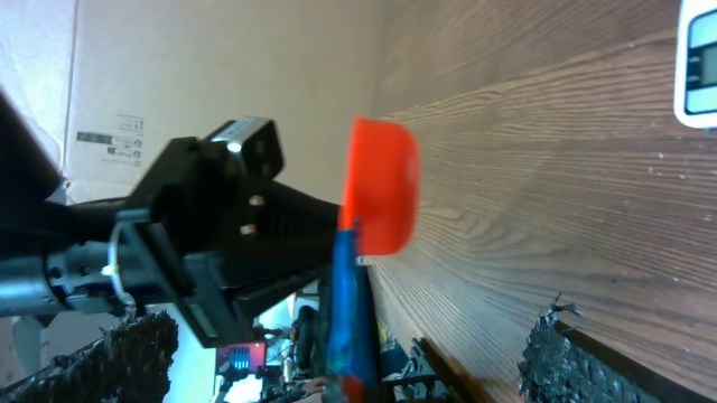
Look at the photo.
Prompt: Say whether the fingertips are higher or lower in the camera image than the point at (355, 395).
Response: The fingertips are higher in the camera image.

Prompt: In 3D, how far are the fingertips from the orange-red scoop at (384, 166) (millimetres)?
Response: approx 77 mm

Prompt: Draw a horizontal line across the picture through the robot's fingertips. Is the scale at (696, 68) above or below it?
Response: The scale at (696, 68) appears above the robot's fingertips in the picture.

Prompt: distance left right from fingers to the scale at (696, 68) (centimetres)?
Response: About 19.6 cm right.

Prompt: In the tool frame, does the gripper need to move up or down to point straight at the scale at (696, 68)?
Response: You'd move up.

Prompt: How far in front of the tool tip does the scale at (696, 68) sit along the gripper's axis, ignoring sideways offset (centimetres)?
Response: It's 15.2 cm.

